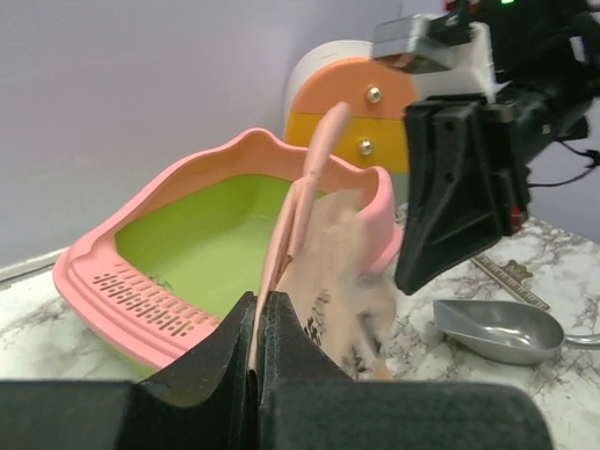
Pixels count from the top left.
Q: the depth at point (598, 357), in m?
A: 0.525
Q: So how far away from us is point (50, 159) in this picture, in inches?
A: 22.0
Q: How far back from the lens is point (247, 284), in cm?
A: 57.3
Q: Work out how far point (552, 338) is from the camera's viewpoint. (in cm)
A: 50.5
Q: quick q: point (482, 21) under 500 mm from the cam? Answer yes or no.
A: Yes.
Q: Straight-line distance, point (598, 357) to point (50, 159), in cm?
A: 69.9
